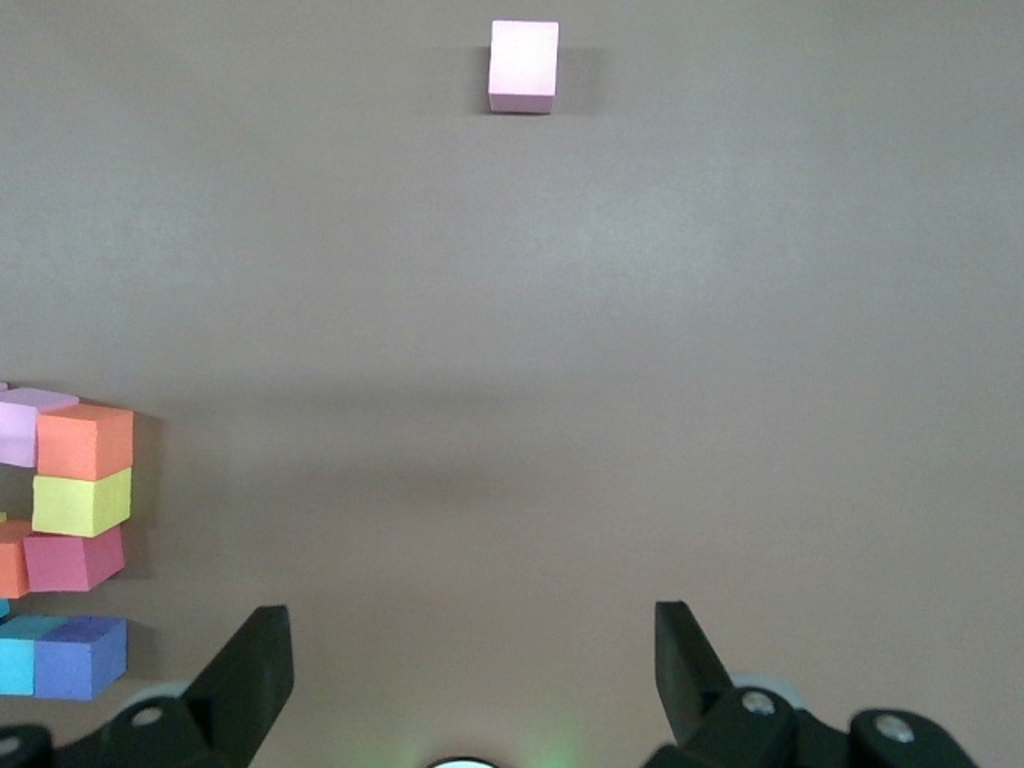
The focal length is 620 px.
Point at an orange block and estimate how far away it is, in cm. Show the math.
Location: (84, 439)
Opposite edges: (84, 405), (84, 479)
Apparent span = 479 - 405 = 74 px
Real span ≈ 7.7 cm
Depth = focal length × real span / apparent span = 620 × 7.7 / 74 = 64.5 cm
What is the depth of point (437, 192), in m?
0.622
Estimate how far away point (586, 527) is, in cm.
67.0
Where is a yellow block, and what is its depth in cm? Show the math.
Location: (72, 508)
Opposite edges: (81, 480), (81, 535)
Apparent span = 535 - 480 = 55 px
Real span ≈ 5.6 cm
Depth = focal length × real span / apparent span = 620 × 5.6 / 55 = 63.1 cm
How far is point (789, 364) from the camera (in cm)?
63.7
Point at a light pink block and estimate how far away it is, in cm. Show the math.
Location: (524, 47)
Opposite edges: (489, 65), (556, 68)
Apparent span = √((556 - 489)² + (68 - 65)²) = 67 px
Real span ≈ 5.9 cm
Depth = focal length × real span / apparent span = 620 × 5.9 / 67 = 54.6 cm
